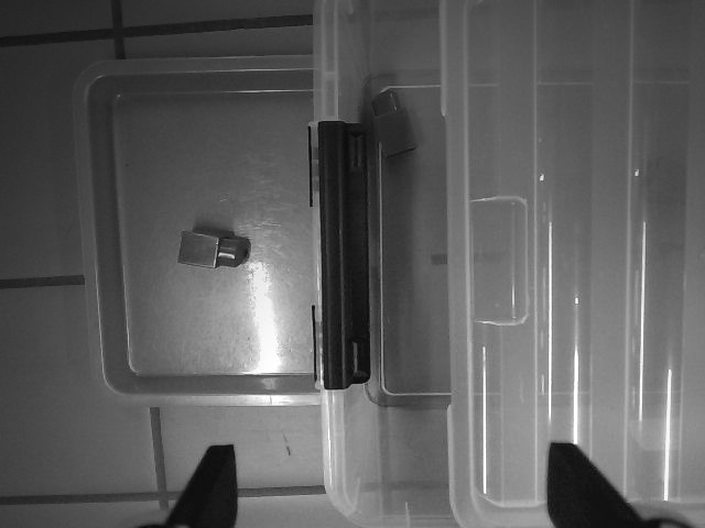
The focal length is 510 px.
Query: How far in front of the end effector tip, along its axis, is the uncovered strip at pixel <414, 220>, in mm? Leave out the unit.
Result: 350
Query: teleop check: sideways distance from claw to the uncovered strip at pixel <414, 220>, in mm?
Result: 46 right
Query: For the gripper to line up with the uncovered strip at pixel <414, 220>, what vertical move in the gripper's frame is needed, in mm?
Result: 66 up
